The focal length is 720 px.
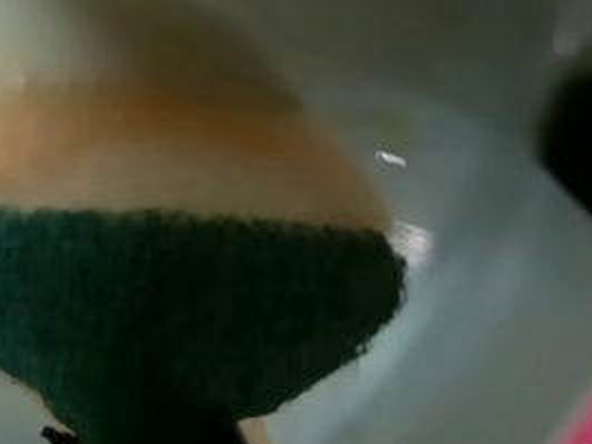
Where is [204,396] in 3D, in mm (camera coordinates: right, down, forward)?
(-10, 18, 75)

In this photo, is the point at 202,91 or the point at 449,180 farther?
the point at 449,180

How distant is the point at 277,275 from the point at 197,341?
0.035ft

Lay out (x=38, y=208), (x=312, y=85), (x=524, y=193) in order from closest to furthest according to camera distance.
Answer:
(x=38, y=208)
(x=312, y=85)
(x=524, y=193)

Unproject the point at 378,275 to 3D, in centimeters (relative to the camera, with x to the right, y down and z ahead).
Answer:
(0.8, 0.6, 7.9)

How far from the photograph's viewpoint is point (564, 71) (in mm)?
109

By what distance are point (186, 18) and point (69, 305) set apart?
34mm

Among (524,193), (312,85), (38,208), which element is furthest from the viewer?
(524,193)

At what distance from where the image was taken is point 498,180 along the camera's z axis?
0.11 metres

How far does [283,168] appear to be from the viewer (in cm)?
8.7

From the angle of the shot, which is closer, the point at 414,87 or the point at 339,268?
the point at 339,268

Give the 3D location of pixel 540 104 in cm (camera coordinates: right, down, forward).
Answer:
(3.4, -1.7, 10.9)

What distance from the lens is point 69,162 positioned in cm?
7.4

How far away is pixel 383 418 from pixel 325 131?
59 mm

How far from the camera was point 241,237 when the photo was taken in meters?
0.07

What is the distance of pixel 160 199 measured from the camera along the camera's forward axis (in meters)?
0.07

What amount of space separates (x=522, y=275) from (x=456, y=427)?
0.106 feet

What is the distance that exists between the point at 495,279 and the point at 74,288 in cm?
7.6

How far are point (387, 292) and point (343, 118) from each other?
0.092 feet

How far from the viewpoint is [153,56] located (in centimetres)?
7.9

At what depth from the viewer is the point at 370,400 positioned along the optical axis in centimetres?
12.9

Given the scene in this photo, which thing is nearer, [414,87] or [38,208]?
[38,208]

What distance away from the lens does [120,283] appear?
0.07 m
